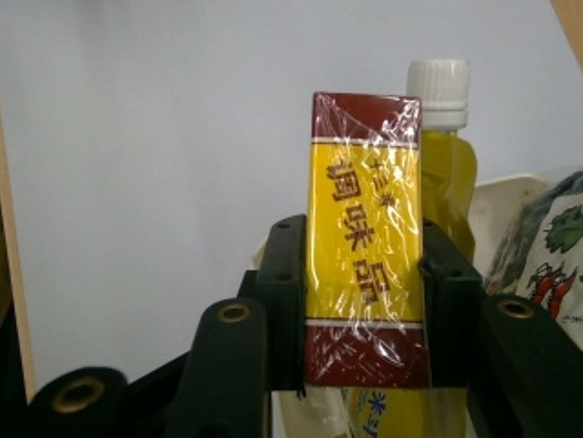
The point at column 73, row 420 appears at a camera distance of 52 millimeters.
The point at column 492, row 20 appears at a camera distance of 370 millimeters.
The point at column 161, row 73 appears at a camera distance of 329 millimeters.
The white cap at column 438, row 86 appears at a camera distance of 121 millimeters.
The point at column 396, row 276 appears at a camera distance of 83 millimeters.
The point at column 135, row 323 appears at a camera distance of 283 millimeters.
